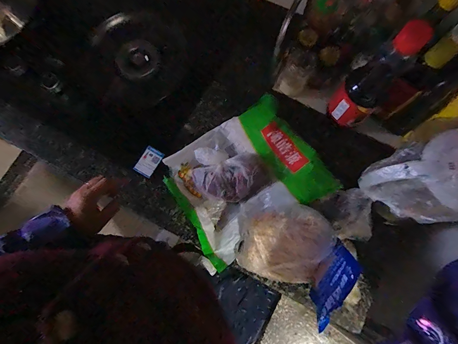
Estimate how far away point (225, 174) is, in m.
0.558
